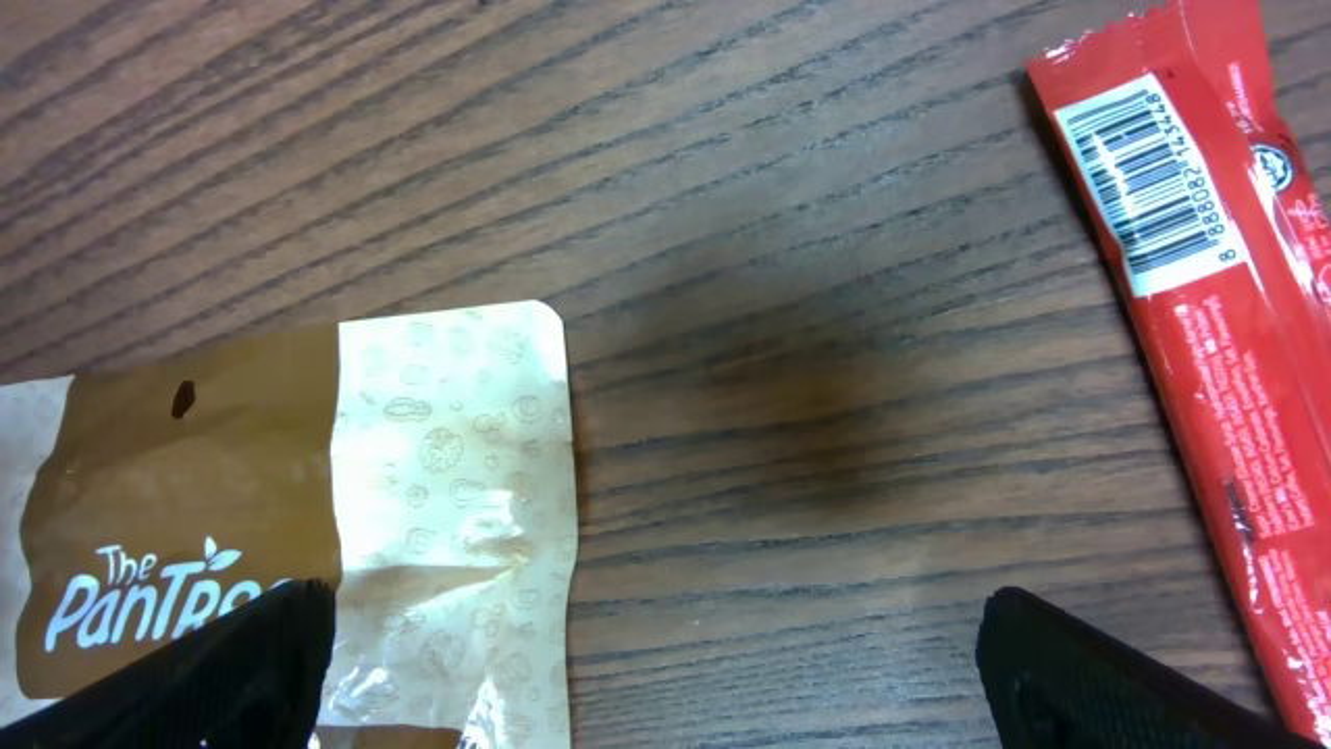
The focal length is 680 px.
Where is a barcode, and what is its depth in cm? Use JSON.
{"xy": [1130, 138], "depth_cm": 10.5}
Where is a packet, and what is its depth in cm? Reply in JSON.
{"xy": [340, 454], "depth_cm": 13.8}
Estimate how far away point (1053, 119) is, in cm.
10.8
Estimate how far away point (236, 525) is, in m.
0.143
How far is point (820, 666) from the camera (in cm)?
12.8
